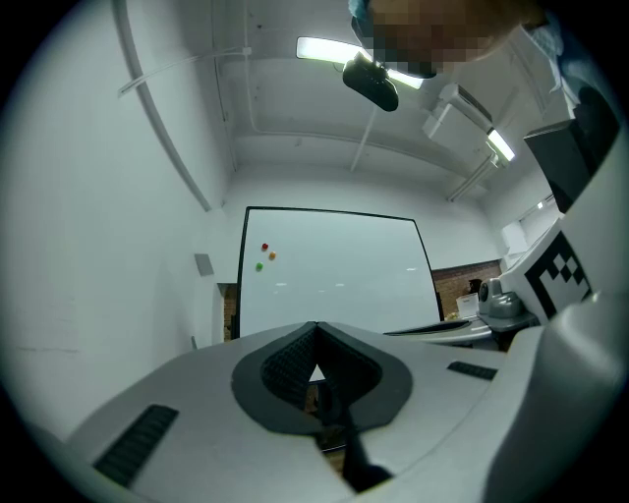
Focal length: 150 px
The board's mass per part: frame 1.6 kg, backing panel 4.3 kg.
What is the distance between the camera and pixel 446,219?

2.08 m, roughly.

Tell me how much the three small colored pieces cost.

Can't tell from the photo

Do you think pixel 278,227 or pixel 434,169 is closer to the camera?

Pixel 278,227 is closest.

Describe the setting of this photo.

It is an indoor room with white walls and bright ceiling lights.

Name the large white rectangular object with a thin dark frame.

A whiteboard

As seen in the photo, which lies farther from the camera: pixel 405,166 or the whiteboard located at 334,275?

It's pixel 405,166.

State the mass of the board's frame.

1.6 kg

